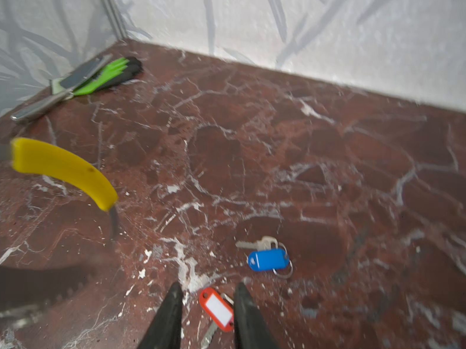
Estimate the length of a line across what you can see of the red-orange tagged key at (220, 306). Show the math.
Real size ≈ 2.4 cm
Edge pixels: (210, 316), (226, 301)
Apparent size = √((226 - 210)² + (316 - 301)²) = 22 px
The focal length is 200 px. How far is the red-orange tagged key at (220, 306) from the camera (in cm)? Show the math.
Distance from the camera = focal length × real size / apparent size = 200 × 2.4 / 22 = 21.8 cm
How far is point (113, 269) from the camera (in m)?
0.269
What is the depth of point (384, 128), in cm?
33.8
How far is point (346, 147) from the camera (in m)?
0.327
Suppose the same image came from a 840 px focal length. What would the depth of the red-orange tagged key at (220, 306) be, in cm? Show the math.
Distance from the camera = focal length × real size / apparent size = 840 × 2.4 / 22 = 91.6 cm
